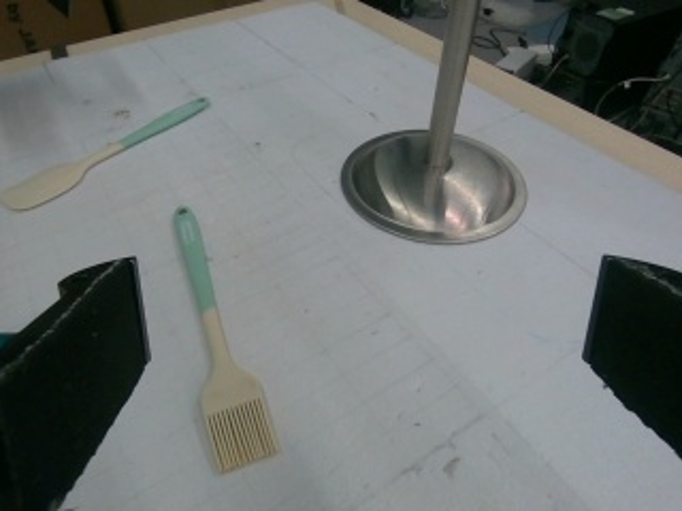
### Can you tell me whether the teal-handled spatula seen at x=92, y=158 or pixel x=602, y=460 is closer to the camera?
pixel x=602, y=460

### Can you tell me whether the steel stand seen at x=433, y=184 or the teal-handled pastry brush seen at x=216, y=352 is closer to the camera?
the teal-handled pastry brush

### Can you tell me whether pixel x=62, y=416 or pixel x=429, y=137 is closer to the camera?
pixel x=62, y=416

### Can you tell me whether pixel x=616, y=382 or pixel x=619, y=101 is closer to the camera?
pixel x=616, y=382

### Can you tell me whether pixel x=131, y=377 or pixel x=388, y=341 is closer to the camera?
pixel x=131, y=377

